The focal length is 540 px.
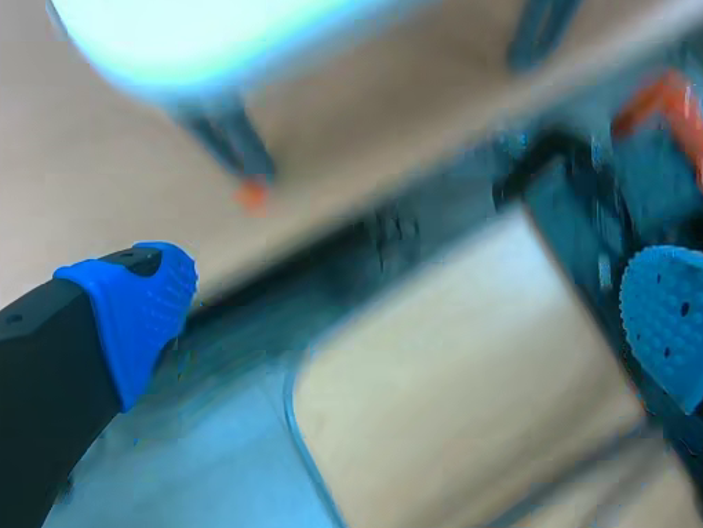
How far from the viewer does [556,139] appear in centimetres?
43.0

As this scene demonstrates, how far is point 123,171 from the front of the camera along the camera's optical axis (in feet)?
1.57

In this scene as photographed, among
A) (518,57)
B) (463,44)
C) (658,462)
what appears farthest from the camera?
(463,44)

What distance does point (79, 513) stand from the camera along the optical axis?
1146mm

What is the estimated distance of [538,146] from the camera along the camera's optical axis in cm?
45.9

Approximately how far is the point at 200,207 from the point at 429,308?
21.4 cm

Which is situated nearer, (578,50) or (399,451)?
(399,451)

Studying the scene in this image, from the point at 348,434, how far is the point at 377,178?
21.0 centimetres

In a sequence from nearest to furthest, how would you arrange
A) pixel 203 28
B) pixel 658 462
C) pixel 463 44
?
1. pixel 203 28
2. pixel 658 462
3. pixel 463 44

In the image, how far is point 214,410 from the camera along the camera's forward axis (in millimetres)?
1158

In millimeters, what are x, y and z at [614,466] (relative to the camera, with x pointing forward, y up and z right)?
(394, -148, 192)

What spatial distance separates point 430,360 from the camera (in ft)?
1.37

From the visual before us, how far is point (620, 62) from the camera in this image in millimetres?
460

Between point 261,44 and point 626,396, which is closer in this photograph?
point 261,44

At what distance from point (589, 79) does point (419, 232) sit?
63.8 centimetres

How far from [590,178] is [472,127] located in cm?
10.8

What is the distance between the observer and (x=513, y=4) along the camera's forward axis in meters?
0.47

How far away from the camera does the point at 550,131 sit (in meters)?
0.44

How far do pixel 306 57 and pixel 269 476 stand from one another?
1.03m

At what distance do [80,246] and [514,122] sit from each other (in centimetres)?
39.0

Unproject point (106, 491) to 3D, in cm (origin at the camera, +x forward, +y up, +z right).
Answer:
(114.8, -47.8, -51.4)

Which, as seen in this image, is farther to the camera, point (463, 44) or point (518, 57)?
point (463, 44)

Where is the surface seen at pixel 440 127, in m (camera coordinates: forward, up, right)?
(0.463, 0.118, 0.077)
